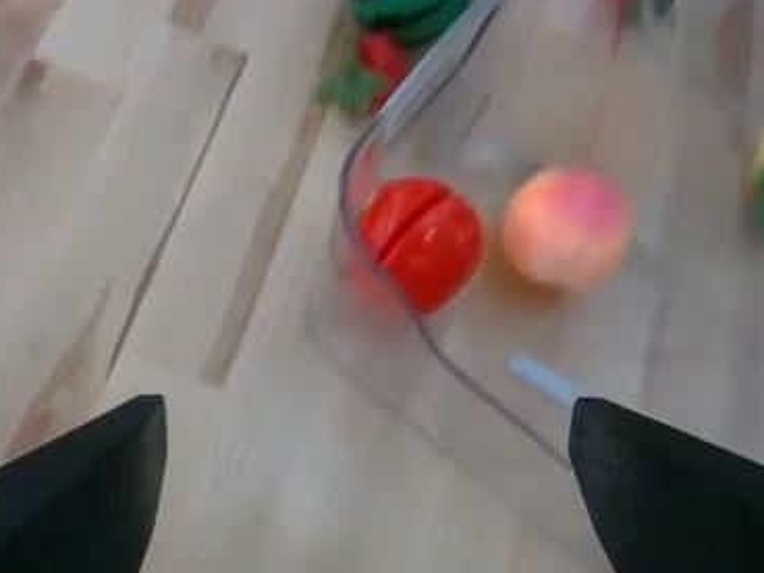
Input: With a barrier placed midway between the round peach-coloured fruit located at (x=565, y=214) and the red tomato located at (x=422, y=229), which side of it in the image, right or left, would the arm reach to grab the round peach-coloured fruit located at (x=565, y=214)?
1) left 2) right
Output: 2
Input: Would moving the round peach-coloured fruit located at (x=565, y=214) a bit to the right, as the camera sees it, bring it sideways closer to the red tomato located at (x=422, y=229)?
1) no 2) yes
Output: 1
